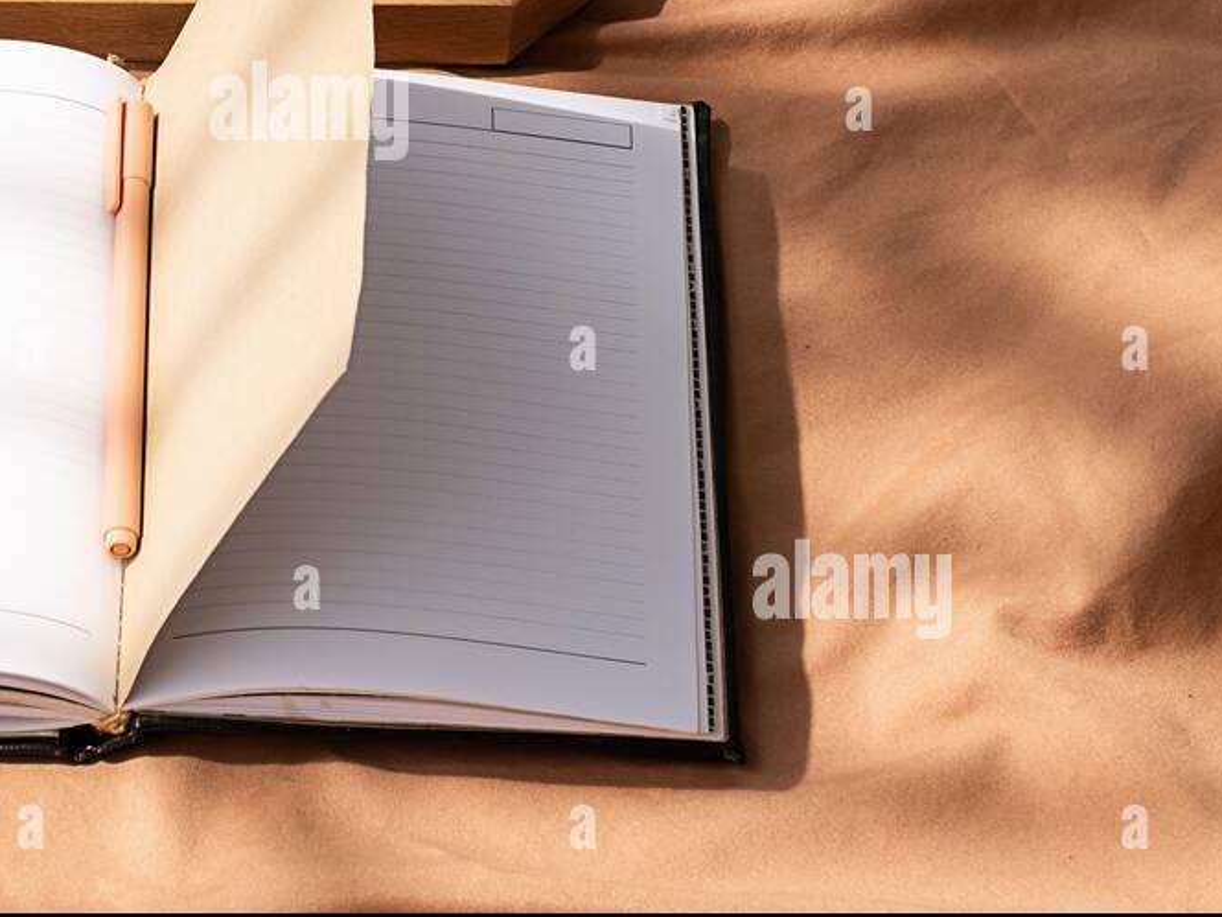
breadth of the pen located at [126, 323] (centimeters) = 1
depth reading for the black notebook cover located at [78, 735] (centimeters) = 84
